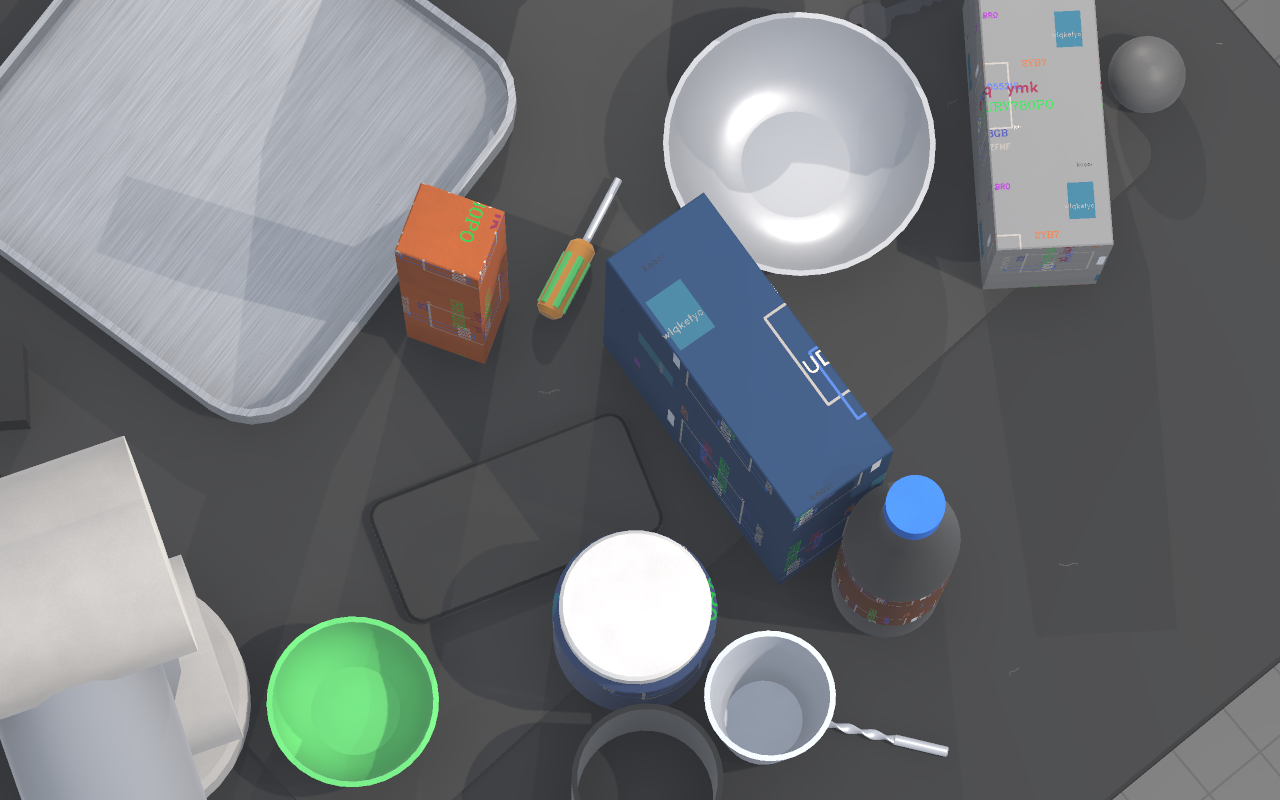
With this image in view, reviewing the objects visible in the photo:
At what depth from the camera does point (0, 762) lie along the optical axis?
8.582 feet

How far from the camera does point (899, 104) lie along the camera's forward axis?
2.668 m

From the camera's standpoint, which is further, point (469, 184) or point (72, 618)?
point (469, 184)

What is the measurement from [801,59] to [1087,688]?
382mm

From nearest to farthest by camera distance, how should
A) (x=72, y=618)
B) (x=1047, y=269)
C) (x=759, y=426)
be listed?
1. (x=72, y=618)
2. (x=759, y=426)
3. (x=1047, y=269)

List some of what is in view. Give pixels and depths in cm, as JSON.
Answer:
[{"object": "key", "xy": [883, 16], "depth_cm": 270.5}, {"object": "jar", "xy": [634, 620], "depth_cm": 253.5}]

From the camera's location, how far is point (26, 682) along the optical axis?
6.929ft

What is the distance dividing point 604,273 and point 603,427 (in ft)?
0.293

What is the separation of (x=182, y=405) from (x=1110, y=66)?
1.792 feet

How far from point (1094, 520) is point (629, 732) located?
0.923 ft

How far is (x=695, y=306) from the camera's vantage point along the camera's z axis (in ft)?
8.104

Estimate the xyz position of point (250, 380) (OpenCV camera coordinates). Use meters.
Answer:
(-0.214, -0.011, 2.657)

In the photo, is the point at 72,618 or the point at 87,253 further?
the point at 87,253

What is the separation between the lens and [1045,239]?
2.588 m

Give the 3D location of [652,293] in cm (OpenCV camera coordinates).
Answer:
(0.6, -5.4, 247.1)

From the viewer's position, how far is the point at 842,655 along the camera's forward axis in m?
2.634

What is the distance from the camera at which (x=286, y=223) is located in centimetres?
267.6

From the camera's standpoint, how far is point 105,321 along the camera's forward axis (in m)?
2.644
